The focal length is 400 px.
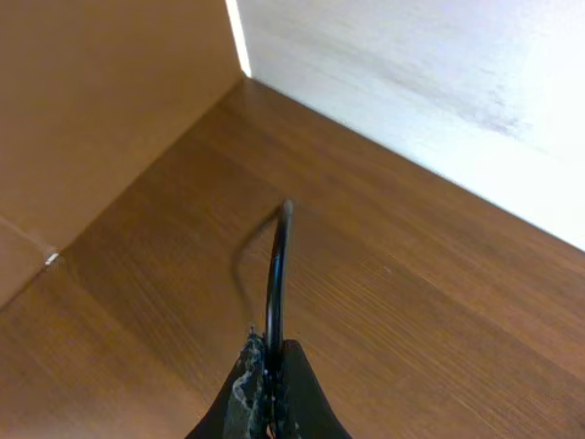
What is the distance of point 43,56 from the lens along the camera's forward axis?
0.396 metres

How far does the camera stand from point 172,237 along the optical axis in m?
0.549

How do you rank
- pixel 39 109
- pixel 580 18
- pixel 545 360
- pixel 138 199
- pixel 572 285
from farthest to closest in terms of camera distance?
pixel 138 199 > pixel 572 285 > pixel 545 360 > pixel 39 109 > pixel 580 18

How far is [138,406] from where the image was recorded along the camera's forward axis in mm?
451

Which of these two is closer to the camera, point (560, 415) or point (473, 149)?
point (560, 415)

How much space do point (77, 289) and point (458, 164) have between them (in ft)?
1.764

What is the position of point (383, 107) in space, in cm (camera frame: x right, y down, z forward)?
(12.3, -15.1, 54.0)

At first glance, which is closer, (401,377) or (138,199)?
(401,377)

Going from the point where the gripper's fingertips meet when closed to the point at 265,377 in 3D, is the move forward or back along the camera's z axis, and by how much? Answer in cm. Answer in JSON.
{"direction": "back", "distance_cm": 2.2}

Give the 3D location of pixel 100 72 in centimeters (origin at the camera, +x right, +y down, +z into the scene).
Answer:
(-22.7, -17.4, 45.9)

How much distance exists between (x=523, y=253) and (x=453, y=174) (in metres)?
0.134

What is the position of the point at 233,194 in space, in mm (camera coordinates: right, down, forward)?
(-86, -36, 575)

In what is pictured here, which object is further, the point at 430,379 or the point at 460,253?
the point at 460,253

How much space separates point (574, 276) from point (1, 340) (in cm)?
72.7

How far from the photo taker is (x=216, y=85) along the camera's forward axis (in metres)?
0.637

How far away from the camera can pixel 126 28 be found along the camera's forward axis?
1.494 feet

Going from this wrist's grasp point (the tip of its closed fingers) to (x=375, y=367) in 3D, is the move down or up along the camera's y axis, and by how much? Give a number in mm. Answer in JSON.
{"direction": "down", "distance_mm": 136}

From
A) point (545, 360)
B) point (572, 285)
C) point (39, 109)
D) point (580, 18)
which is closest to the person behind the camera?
point (580, 18)

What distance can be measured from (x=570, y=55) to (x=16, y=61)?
1.687ft

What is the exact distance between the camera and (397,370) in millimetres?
453

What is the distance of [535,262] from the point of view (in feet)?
1.645

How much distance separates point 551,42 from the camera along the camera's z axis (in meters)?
0.348

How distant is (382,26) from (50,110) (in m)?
0.383

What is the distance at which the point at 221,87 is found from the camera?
648 mm

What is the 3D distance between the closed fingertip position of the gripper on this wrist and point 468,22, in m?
0.401

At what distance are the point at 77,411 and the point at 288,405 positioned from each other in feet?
1.647

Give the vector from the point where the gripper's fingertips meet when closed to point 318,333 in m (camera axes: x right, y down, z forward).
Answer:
(0.035, 0.103, 0.382)
